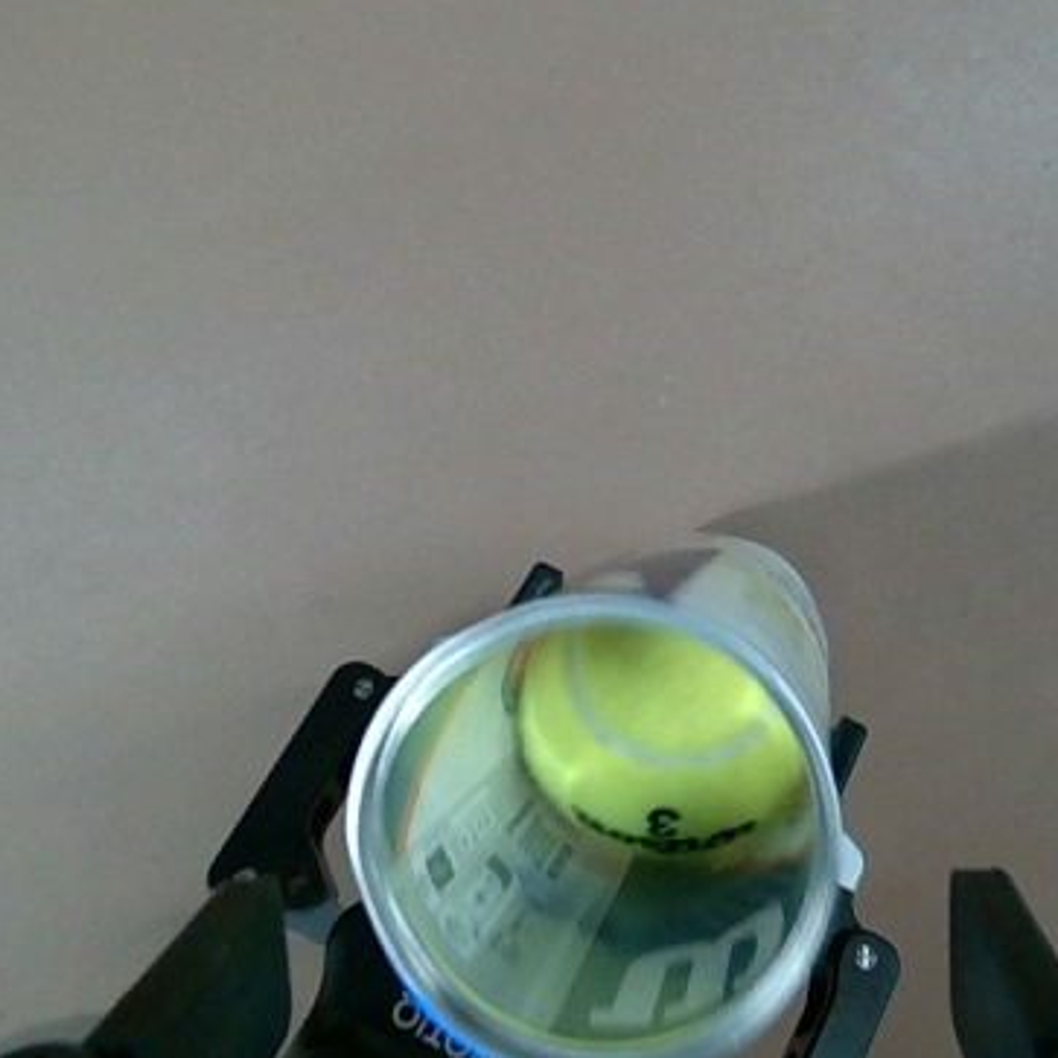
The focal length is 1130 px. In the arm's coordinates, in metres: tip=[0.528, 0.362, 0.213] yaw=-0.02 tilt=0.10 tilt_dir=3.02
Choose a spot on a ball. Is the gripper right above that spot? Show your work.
Ball: at (660, 741)
Where the gripper would land: (659, 777)
Error right in the image ≈ 0.000 m
Error up in the image ≈ 0.006 m
Image right, in the arm's axes = (cos(yaw), sin(yaw)) = (cos(-0.02), sin(-0.02)) = (1.000, -0.020)
Image up, in the arm's axes = (-sin(yaw), cos(yaw)) = (0.020, 1.000)
Move = error right × image right + error up × image up = 0.000 × (1.000, -0.020) + 0.006 × (0.020, 1.000) = (0.000, 0.006) m
Goal = tip + move = (0.528, 0.362) + (0.000, 0.006) = (0.528, 0.368) m
Length of the move = √(0.000² + 0.006²) = 0.006 m
Lined up (within 0.02 m)? 0.006 < 0.02, so yes
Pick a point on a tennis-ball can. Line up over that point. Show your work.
Tennis-ball can: at (593, 814)
Where the gripper would land: (659, 777)
Error right in the image ≈ -0.012 m
Error up in the image ≈ -0.006 m
Image right, in the arm's axes = (cos(yaw), sin(yaw)) = (cos(-0.02), sin(-0.02)) = (1.000, -0.020)
Image up, in the arm's axes = (-sin(yaw), cos(yaw)) = (0.020, 1.000)
Move = error right × image right + error up × image up = -0.012 × (1.000, -0.020) + (-0.006) × (0.020, 1.000) = (-0.012, -0.006) m
Goal = tip + move = (0.528, 0.362) + (-0.012, -0.006) = (0.516, 0.356) m
Length of the move = √((-0.012)² + (-0.006)²) = 0.013 m
Already lined up (within 0.02 m)? 0.013 < 0.02, so yes
